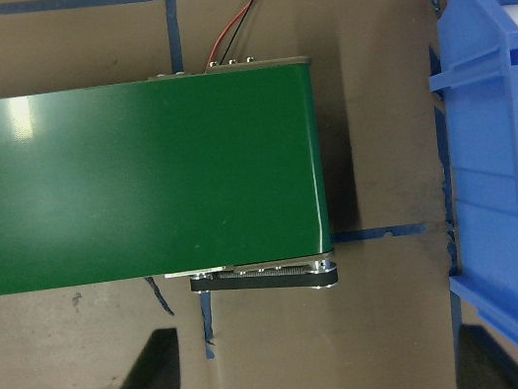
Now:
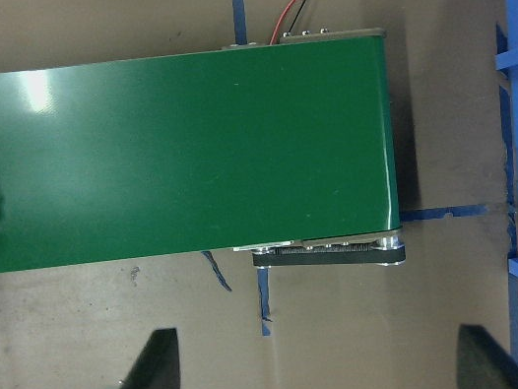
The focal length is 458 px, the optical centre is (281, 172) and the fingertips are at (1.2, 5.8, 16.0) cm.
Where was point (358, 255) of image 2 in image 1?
[292, 279]
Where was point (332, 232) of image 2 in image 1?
[264, 257]
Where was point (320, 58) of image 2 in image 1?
[247, 87]
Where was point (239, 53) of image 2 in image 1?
[169, 83]
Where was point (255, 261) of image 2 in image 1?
[193, 286]
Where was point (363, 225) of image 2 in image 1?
[294, 249]
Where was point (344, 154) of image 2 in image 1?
[274, 180]
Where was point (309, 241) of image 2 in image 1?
[243, 266]
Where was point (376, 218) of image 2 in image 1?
[306, 242]
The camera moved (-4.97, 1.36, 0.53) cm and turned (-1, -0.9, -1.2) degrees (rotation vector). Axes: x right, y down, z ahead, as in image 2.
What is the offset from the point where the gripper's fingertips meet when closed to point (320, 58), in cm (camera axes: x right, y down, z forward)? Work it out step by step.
In image 1: (247, 87)
Lens distortion: small
With the camera's turn undone = (247, 87) rotated by (1, 0.9, 1.2) degrees = (256, 78)
Parallax in x = 256 − 320 = -64 px
Pixels from centre = 256 − 281 = -25 px
Depth = (focal length × move right − pixels from centre × move ahead) ÷ parallax = (458 × (-4.97) − (-25) × 0.53) ÷ (-64) = (-2276.26 − (-13.25)) ÷ (-64) = -2263.01 ÷ (-64) = 35.4 cm
Right of the camera = (x − centre x) × depth ÷ focal length = (320 − 281) × 35.4 ÷ 458 = 3.0 cm
Down from the camera = (y − centre y) × depth ÷ focal length = (58 − 172) × 35.4 ÷ 458 = -8.8 cm
From the fingertips = (right, down, depth) − fingertips = (3.0, -8.8, 35.4) − (1.2, 5.8, 16.0) = (1.8, -14.6, 19.4) cm
Would the fingertips close on that exact spot? no
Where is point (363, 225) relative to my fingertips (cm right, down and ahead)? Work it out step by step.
In image 1: (294, 249)
Lens distortion: small
With the camera's turn undone = (294, 249) rotated by (1, 0.9, 1.2) degrees = (300, 241)
Parallax in x = 300 − 363 = -63 px
Pixels from centre = 300 − 281 = 19 px
Depth = (focal length × move right − pixels from centre × move ahead) ÷ parallax = (458 × (-4.97) − 19 × 0.53) ÷ (-63) = (-2276.26 − 10.07) ÷ (-63) = -2286.33 ÷ (-63) = 36.3 cm
Right of the camera = (x − centre x) × depth ÷ focal length = (363 − 281) × 36.3 ÷ 458 = 6.5 cm
Down from the camera = (y − centre y) × depth ÷ focal length = (225 − 172) × 36.3 ÷ 458 = 4.2 cm
From the fingertips = (right, down, depth) − fingertips = (6.5, 4.2, 36.3) − (1.2, 5.8, 16.0) = (5.3, -1.6, 20.3) cm
Would the fingertips close on that exact spot? no
